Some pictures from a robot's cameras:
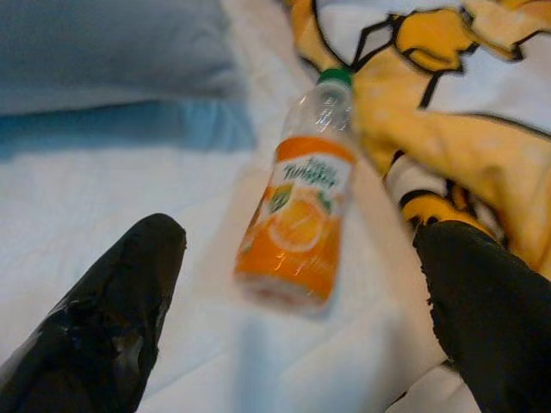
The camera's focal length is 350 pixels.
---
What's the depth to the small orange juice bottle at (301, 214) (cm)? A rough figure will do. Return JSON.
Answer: {"estimate_cm": 19}
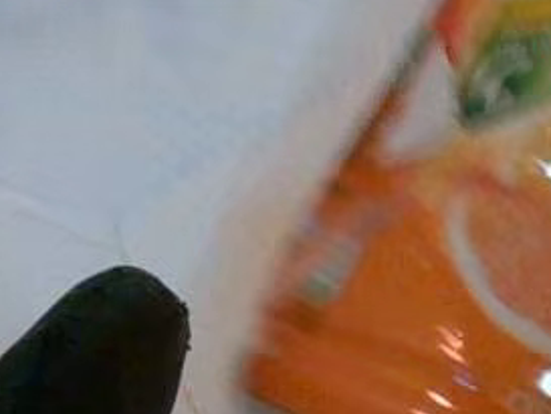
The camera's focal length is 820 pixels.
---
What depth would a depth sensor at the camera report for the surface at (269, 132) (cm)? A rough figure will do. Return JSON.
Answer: {"estimate_cm": 16}
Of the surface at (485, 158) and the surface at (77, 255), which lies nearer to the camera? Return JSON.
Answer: {"estimate": "surface at (485, 158)"}
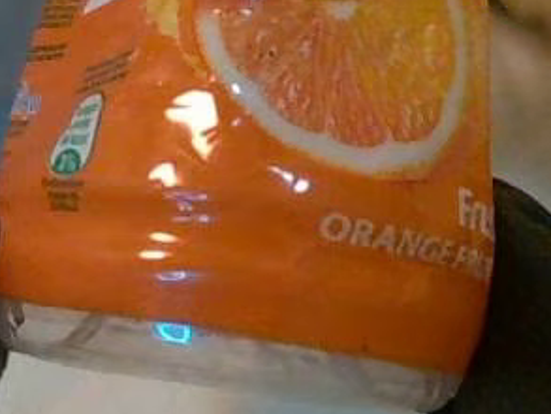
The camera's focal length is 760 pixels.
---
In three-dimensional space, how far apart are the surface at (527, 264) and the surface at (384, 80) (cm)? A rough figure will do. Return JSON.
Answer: {"estimate_cm": 2}
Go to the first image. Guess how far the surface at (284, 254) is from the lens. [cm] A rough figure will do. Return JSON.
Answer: {"estimate_cm": 18}
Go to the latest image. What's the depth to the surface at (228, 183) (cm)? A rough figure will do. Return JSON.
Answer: {"estimate_cm": 7}
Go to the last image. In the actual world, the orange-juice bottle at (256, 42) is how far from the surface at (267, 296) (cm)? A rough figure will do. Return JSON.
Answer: {"estimate_cm": 2}
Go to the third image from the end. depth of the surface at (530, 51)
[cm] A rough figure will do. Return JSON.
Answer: {"estimate_cm": 26}
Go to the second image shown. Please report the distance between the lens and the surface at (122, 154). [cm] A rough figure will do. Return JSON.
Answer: {"estimate_cm": 16}
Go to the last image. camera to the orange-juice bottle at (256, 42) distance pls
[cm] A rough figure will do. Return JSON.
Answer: {"estimate_cm": 7}
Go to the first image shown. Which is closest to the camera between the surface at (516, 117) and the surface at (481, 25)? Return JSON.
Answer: {"estimate": "surface at (516, 117)"}
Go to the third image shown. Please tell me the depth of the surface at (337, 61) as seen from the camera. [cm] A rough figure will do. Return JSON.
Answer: {"estimate_cm": 7}
